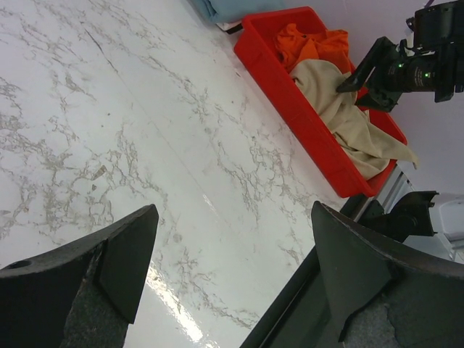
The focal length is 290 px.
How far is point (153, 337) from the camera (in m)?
0.331
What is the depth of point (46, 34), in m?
0.405
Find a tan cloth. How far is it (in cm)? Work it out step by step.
Location: (366, 144)
Edge pixels: (300, 61), (387, 163)
Size in the image = sqrt((387 - 300)^2 + (163 - 61)^2) = 134 px
Actual size: about 29.4 cm
Distance = focal length * actual size / size in the image = 290 * 29.4 / 134 = 63.6 cm
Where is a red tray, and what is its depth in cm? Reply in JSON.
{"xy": [255, 48], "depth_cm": 56.6}
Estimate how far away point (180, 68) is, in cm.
51.6
